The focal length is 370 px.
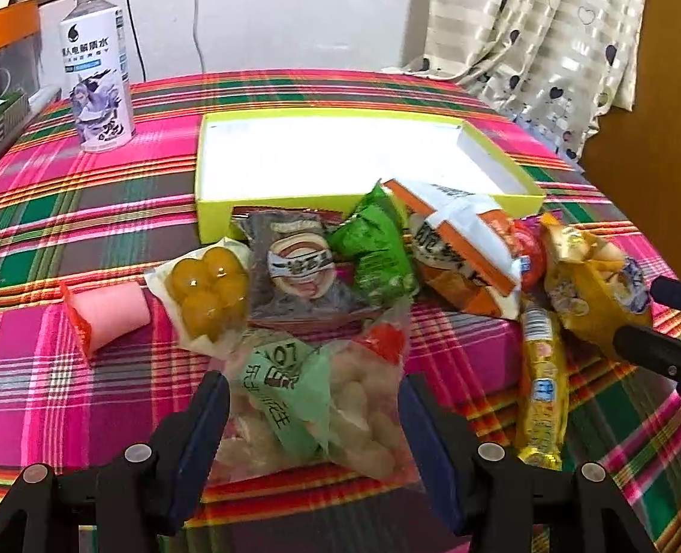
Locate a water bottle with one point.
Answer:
[96,70]

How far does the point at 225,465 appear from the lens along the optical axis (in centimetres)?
12.7

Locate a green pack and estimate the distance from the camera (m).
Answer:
[373,244], 0.197 m

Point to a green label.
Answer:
(313, 413)

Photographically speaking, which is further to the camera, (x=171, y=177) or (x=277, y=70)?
(x=277, y=70)

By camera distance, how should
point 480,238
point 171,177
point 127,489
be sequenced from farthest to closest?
point 171,177 → point 480,238 → point 127,489

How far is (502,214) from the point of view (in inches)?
7.11

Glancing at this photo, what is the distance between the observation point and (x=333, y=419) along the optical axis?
12.4 cm

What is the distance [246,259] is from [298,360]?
0.095 meters

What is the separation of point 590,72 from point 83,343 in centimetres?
117.5

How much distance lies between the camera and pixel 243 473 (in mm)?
129

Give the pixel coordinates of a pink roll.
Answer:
[111,314]

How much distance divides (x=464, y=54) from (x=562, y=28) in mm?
405

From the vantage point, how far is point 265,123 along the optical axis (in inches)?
12.80

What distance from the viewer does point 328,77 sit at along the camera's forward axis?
0.544 metres

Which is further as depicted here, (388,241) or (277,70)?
(277,70)

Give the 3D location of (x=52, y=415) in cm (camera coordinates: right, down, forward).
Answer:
(-14.3, 6.9, 13.3)

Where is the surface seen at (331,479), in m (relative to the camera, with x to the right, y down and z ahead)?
(-0.002, 0.087, 0.143)

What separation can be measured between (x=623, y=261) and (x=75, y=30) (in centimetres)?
45.1

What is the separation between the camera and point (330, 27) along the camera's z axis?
2.234 ft

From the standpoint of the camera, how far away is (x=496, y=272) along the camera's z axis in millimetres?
161
